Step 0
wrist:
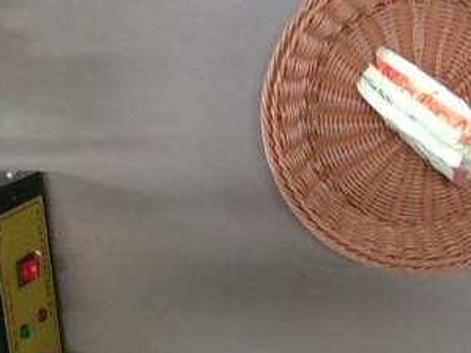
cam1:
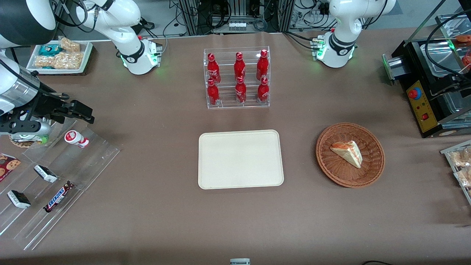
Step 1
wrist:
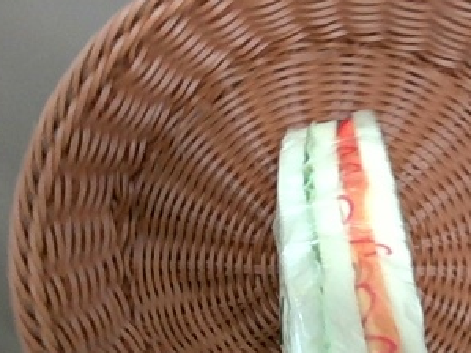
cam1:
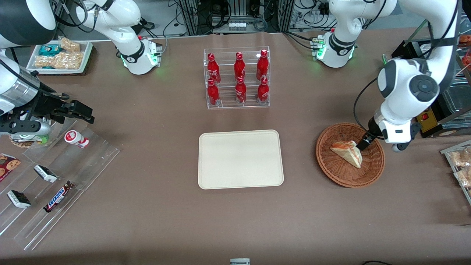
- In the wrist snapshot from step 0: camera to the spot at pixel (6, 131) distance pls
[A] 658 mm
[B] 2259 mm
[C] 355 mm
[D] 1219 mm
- A
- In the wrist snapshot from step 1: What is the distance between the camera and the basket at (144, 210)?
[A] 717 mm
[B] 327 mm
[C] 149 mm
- B
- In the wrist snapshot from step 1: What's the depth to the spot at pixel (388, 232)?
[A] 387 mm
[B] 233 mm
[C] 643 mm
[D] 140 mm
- B
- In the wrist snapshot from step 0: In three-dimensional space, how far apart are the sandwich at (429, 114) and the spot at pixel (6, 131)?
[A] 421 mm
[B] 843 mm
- A
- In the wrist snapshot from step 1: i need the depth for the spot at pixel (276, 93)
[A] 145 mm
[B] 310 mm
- B
